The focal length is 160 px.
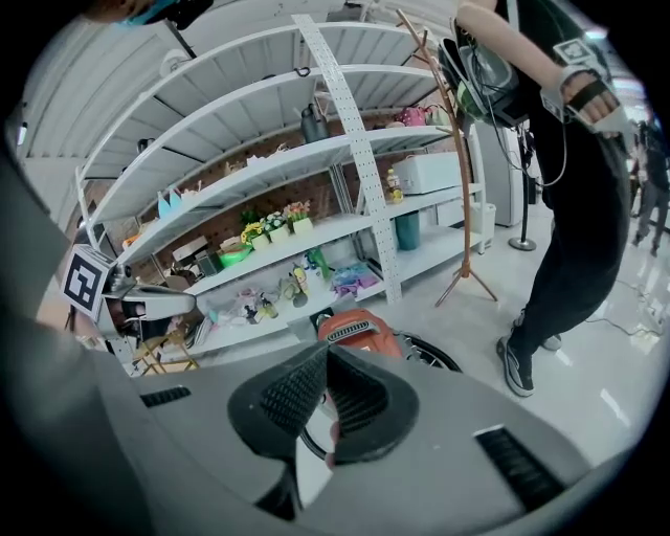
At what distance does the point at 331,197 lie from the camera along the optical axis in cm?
133.6

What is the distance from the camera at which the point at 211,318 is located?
1.114m

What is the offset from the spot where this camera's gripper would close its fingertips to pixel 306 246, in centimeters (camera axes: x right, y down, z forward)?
(-11.8, -16.4, 68.9)

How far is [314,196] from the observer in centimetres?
130.5

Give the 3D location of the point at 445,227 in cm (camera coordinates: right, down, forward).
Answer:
(117.6, -41.8, 139.7)

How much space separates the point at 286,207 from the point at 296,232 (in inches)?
8.49

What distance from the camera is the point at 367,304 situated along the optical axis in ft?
3.643

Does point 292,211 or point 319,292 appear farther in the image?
point 319,292

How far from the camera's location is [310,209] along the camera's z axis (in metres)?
1.345

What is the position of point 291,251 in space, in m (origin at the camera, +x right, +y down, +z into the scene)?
(-0.200, -0.084, 0.792)

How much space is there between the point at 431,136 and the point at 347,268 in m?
1.235

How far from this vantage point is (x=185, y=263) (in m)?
1.008

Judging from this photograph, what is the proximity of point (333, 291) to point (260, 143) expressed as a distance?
1325 mm

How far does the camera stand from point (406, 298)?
101.7cm

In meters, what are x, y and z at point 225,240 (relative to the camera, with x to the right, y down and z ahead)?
(-0.887, -0.237, 1.188)

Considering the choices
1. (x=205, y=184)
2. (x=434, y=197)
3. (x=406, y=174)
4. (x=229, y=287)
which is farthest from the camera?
(x=229, y=287)

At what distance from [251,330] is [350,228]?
0.898 metres

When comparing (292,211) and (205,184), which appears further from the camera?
(205,184)

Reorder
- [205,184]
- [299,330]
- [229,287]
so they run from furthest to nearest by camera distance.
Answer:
1. [229,287]
2. [205,184]
3. [299,330]

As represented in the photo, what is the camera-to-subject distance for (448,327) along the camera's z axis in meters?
0.712

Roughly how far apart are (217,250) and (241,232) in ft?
0.959

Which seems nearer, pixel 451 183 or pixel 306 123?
pixel 306 123

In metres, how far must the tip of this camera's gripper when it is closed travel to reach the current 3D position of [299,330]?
0.521

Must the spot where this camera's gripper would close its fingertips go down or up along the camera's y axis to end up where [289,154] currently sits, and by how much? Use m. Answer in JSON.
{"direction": "up", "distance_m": 0.566}

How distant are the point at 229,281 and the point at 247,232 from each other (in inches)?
30.23

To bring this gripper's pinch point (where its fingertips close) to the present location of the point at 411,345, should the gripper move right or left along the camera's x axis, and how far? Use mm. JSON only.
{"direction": "right", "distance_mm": 240}

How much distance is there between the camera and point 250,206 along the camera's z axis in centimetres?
123.0
